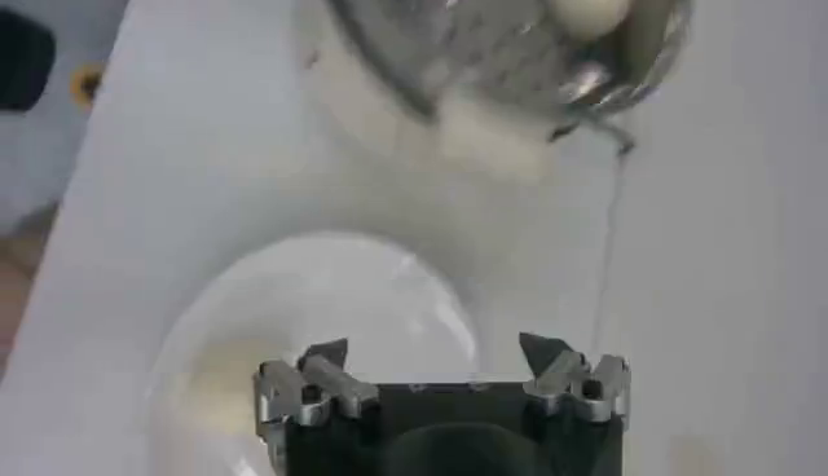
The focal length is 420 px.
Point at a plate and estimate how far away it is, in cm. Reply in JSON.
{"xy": [324, 311], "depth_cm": 41.4}
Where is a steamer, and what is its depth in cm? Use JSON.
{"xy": [519, 65], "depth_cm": 35.0}
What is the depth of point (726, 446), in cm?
40.3
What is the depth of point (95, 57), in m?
0.758
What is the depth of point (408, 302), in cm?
44.3
